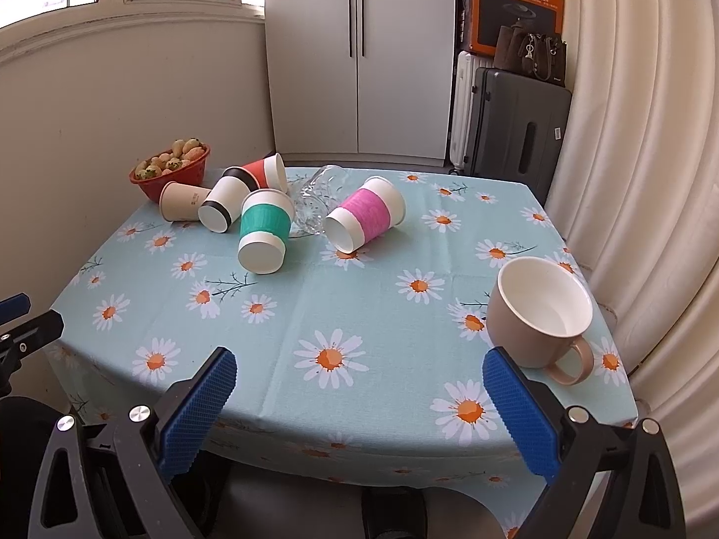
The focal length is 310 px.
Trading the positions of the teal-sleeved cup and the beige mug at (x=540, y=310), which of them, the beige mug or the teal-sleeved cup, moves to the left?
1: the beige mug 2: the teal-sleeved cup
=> 1
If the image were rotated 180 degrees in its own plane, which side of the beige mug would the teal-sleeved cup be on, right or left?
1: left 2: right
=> 2
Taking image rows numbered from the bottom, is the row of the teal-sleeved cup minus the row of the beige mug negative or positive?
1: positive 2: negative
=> 1
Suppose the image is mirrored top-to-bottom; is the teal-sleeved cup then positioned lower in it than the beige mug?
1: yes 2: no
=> 1
